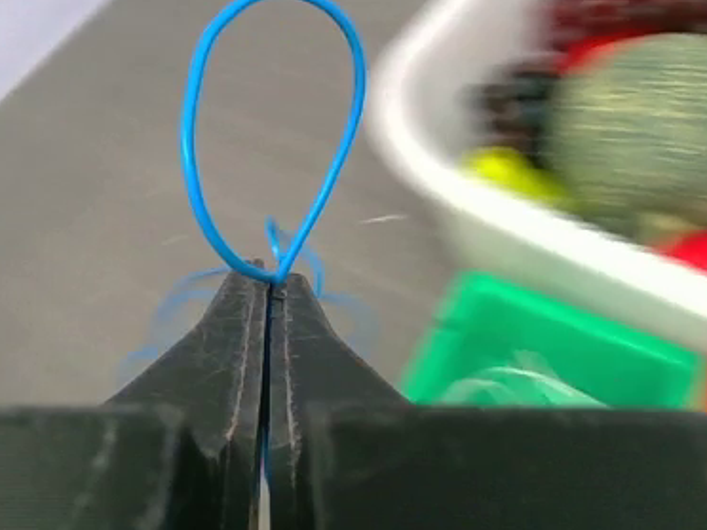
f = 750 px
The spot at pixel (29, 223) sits 59.6 centimetres from the camera.
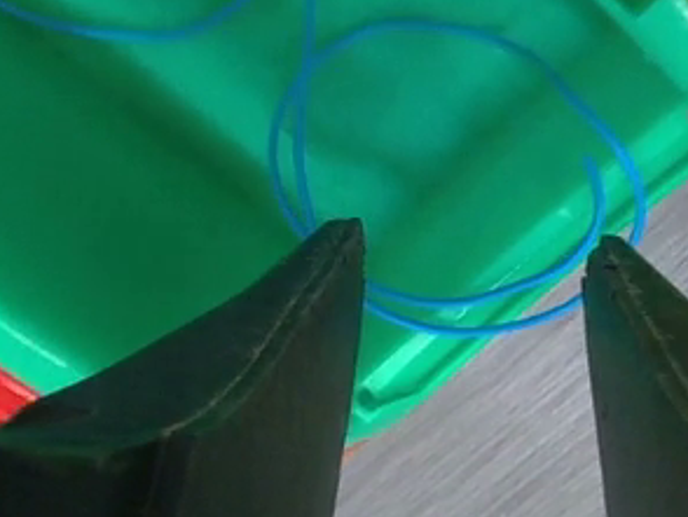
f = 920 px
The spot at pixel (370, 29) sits 20.4 centimetres from the camera.
